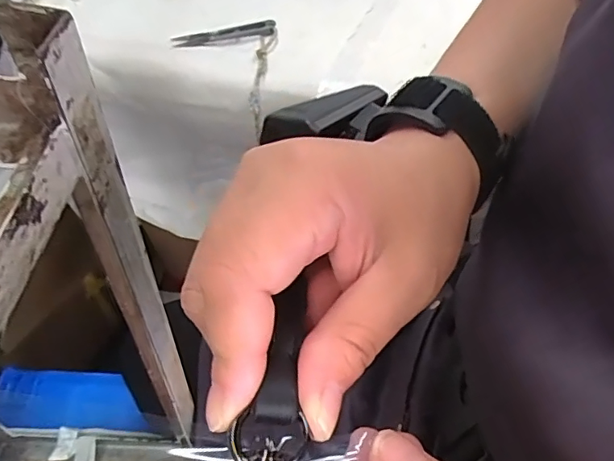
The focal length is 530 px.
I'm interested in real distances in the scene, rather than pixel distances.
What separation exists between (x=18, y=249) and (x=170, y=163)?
511mm

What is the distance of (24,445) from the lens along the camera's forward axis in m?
0.597

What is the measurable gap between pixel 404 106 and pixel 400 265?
80 mm

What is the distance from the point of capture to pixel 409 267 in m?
0.163

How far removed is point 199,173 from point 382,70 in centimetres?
25.3

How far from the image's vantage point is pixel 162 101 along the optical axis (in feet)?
1.894

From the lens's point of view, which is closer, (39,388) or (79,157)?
(79,157)

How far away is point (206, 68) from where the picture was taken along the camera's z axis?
574mm

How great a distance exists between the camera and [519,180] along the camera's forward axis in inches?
7.78

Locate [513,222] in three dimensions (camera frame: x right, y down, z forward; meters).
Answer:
(0.082, -0.003, 0.202)

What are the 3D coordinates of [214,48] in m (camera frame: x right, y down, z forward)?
(-0.094, -0.189, 0.586)

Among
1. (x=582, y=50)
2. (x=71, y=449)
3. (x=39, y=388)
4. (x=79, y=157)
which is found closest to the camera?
(x=582, y=50)

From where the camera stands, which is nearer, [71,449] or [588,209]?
[588,209]

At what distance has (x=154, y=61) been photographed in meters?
0.572

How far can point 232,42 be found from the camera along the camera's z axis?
591 millimetres

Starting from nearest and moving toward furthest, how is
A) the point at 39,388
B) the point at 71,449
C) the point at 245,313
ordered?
the point at 245,313
the point at 71,449
the point at 39,388

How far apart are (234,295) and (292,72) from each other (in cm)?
45.2

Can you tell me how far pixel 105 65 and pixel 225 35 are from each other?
12.5cm

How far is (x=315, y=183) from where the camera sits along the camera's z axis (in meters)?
0.151

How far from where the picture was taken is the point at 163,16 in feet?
2.098

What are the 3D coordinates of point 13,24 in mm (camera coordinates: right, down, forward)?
(-98, -69, 197)

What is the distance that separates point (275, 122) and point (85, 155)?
7.7 cm

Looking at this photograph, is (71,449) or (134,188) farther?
(134,188)
